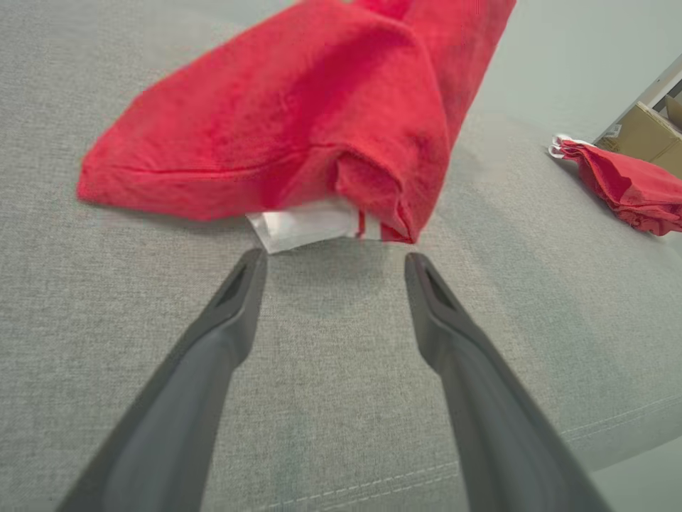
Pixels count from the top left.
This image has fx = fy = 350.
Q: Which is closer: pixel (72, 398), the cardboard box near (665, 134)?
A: Pixel (72, 398)
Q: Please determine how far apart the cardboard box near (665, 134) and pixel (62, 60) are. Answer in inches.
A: 55.7 in
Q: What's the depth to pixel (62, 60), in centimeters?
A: 21.5 cm
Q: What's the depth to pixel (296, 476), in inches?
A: 5.9 in
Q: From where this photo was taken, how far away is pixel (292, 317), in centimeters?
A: 18.3 cm
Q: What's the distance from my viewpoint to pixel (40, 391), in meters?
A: 0.123 m
